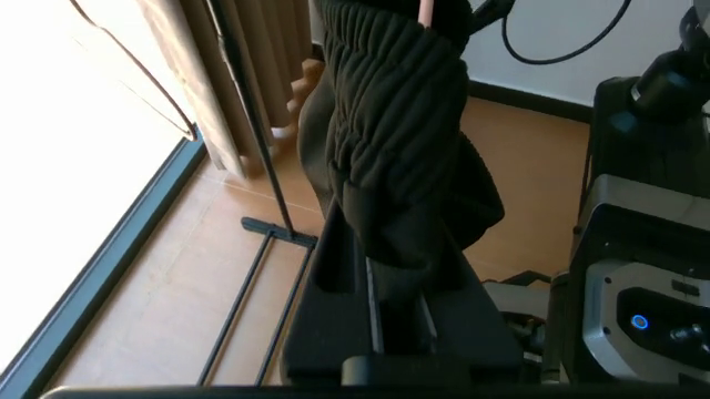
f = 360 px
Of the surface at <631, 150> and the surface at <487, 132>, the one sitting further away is the surface at <487, 132>.
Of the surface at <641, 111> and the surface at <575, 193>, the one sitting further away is the surface at <575, 193>.
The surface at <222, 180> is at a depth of 1.4 metres.
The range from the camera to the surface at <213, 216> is 1.3 metres.
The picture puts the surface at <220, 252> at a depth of 1.2 metres.
